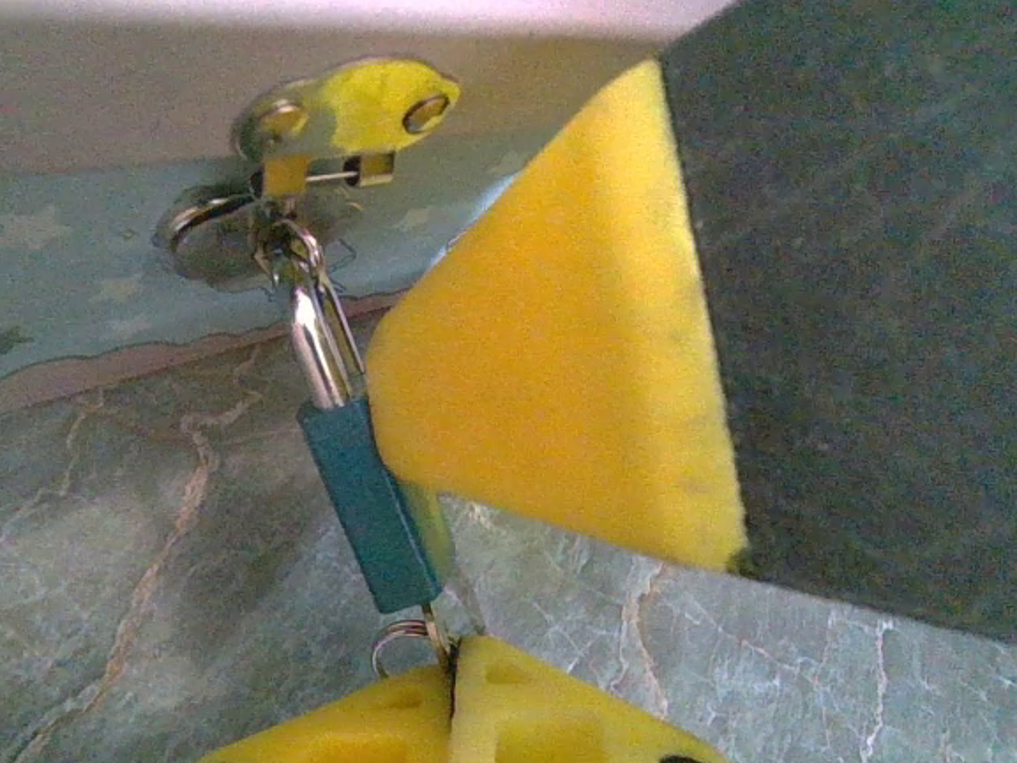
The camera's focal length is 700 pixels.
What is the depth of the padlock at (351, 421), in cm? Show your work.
True span ≈ 4.7 cm
Endpoints: (271, 231), (428, 605)
Apparent span = √((428 - 271)² + (605 - 231)²) = 406 px
Depth = focal length × true span / apparent span = 700 × 4.7 / 406 = 8.1 cm
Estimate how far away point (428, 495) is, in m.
0.086
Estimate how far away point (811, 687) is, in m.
0.167
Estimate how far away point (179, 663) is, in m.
0.097
